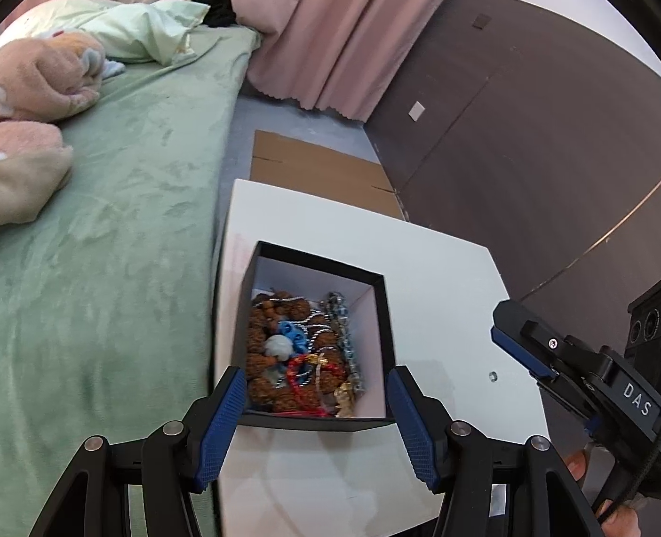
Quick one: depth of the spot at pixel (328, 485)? About 16.9 centimeters.
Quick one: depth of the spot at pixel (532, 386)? About 33.3 centimeters.
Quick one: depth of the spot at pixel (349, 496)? About 16.9 centimeters.
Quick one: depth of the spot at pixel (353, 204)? About 116.9 centimeters.
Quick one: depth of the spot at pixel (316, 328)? About 22.6 centimeters.
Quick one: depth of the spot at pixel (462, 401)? About 26.9 centimeters.
